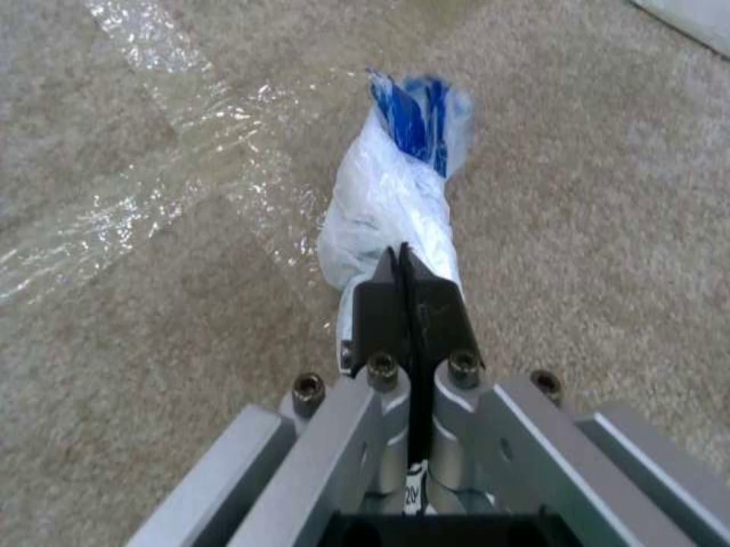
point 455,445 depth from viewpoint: 4 inches
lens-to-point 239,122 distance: 9 inches
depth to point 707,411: 7 inches
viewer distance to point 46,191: 8 inches
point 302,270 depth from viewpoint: 7 inches
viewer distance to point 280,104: 9 inches
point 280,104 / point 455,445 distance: 8 inches
